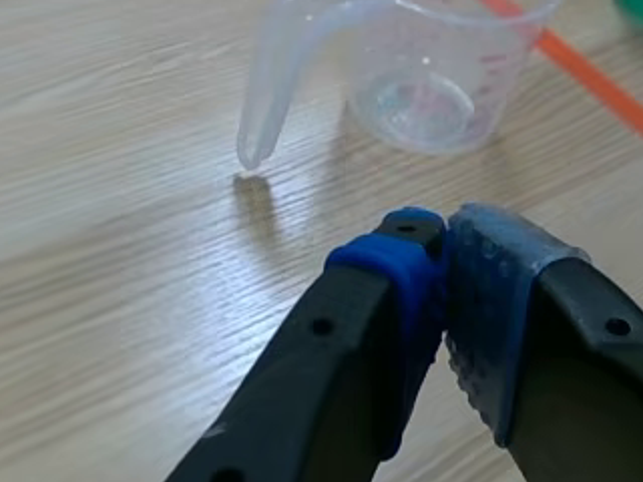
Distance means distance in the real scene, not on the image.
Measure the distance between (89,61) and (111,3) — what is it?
0.162ft

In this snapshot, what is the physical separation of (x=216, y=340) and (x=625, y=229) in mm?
193

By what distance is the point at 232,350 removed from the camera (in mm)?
292

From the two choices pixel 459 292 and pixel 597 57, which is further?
pixel 597 57

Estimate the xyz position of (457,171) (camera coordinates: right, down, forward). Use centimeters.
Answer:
(6.4, -3.2, 36.6)

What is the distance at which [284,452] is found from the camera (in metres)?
0.066

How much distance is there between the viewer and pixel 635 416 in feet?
0.233

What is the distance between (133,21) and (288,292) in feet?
0.601

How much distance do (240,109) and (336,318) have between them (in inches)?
11.79

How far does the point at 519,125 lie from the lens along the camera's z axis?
39.2 cm

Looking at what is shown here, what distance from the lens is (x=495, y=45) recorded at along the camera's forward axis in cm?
30.2

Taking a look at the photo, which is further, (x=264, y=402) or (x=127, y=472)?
(x=127, y=472)

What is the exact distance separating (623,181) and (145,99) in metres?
0.232

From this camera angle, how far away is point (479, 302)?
10.5 cm

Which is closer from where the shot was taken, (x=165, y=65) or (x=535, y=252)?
(x=535, y=252)

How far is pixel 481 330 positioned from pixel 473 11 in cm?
29.2

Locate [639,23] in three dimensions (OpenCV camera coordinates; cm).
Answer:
(19.6, -13.4, 46.7)

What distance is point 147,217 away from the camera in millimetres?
326

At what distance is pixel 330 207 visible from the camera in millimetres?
342

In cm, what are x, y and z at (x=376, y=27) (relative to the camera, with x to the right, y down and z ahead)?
(2.1, -8.2, 30.1)

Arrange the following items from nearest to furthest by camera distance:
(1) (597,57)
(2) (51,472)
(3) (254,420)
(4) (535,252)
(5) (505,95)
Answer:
(3) (254,420), (4) (535,252), (2) (51,472), (5) (505,95), (1) (597,57)

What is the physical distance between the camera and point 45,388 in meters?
0.274

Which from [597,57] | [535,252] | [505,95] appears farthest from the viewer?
[597,57]
